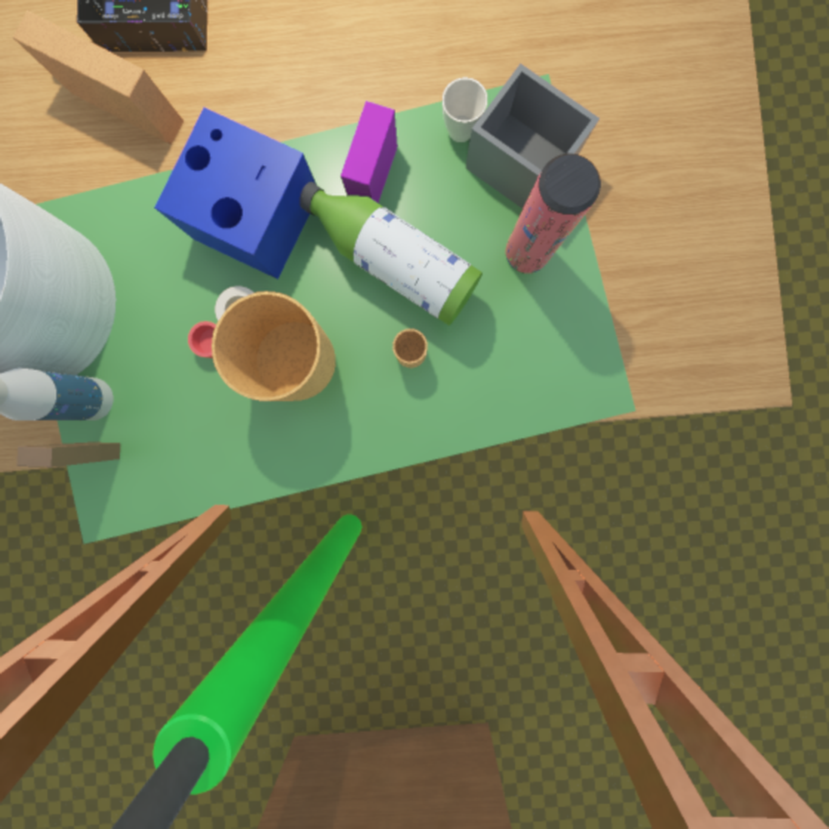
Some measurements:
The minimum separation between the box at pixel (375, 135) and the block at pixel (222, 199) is 3.9 cm.
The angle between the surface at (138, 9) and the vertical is 90 degrees.
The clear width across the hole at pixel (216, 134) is 1.4 cm.
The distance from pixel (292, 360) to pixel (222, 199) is 17.9 cm.
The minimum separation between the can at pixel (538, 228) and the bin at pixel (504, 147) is 1.8 cm.
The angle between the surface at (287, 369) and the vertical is 90 degrees.
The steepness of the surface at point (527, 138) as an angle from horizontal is 1 degree.
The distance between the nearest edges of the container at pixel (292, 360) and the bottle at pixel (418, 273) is 8.0 cm.
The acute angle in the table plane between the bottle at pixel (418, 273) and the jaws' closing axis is 33 degrees.
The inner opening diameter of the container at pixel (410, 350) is 3.4 cm.
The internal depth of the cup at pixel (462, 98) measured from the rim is 3.9 cm.
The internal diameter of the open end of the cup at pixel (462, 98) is 4.7 cm.
